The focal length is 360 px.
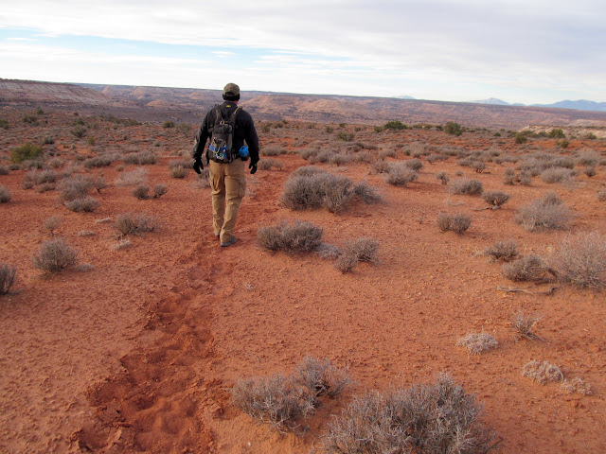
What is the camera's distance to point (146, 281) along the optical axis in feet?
14.3

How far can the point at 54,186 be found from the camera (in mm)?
9117

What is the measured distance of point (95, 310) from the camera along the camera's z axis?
3639mm

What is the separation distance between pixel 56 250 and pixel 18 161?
1185cm

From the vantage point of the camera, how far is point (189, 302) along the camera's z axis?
13.2 ft

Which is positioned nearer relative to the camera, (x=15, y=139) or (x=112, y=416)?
(x=112, y=416)

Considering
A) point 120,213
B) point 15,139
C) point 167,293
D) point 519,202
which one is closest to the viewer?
point 167,293

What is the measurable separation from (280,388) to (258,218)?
4.83m

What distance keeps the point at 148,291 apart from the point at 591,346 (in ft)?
14.7

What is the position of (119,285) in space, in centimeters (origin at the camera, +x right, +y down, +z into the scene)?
(-214, 68, 420)

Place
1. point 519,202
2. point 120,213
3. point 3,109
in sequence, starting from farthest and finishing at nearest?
point 3,109 > point 519,202 > point 120,213

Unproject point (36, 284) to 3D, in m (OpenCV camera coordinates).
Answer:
(-2.99, 0.64, 4.03)

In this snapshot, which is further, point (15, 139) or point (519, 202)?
point (15, 139)

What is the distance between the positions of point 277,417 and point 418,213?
5927 mm

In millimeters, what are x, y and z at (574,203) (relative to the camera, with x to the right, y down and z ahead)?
(6284, -537, 8320)

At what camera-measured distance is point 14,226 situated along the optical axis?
20.0 feet

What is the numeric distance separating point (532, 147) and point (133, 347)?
25.7 metres

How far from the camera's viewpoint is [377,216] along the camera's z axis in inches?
281

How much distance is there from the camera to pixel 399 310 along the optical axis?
12.8ft

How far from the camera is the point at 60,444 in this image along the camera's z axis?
7.14ft

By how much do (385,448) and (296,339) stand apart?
1593 millimetres

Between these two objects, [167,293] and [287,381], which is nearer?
[287,381]

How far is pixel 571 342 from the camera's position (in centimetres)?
330
